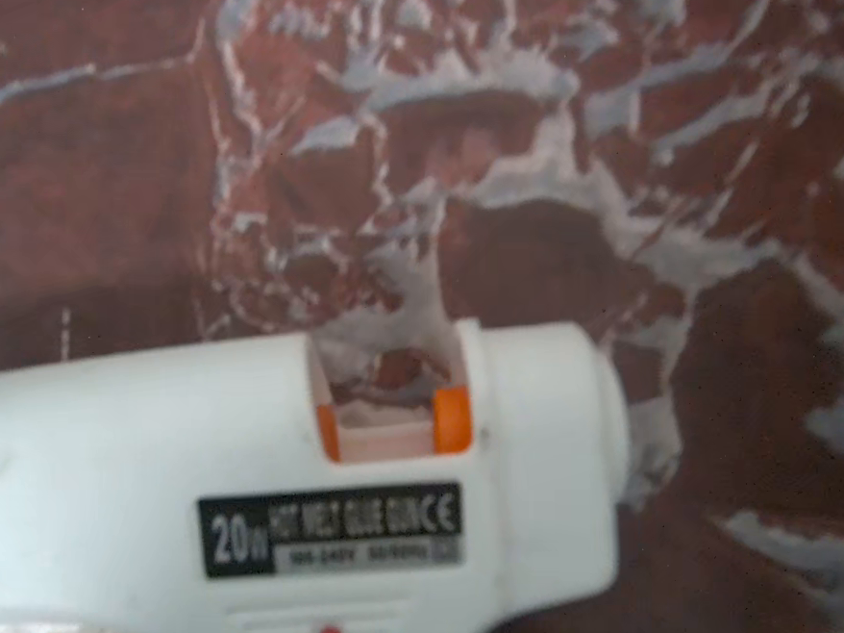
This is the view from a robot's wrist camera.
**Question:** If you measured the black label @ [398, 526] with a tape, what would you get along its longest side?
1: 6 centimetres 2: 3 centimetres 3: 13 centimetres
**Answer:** 2

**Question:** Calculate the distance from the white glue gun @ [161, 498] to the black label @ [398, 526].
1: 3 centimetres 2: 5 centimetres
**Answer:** 1

